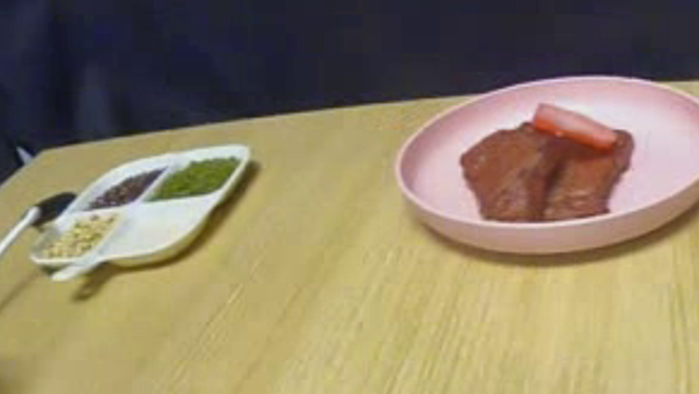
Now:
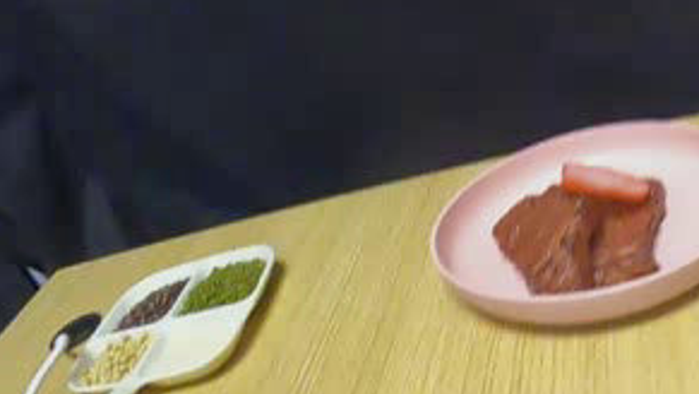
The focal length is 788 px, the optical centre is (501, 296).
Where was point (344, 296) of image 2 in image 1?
[308, 202]
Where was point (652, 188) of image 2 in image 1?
[620, 139]
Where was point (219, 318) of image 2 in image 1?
[185, 208]
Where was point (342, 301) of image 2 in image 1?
[305, 207]
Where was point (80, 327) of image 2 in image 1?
[53, 204]
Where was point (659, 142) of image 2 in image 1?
[636, 98]
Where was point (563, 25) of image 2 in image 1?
out of view
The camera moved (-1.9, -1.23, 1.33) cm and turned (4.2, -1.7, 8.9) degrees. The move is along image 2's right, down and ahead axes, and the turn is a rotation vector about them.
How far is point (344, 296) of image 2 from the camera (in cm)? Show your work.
Same point in image 1: (308, 202)
Lens distortion: too large to triangulate
Depth ≈ 52.6 cm
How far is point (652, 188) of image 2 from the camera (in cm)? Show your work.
Same point in image 1: (620, 139)
Lens distortion: too large to triangulate
Depth ≈ 49.0 cm
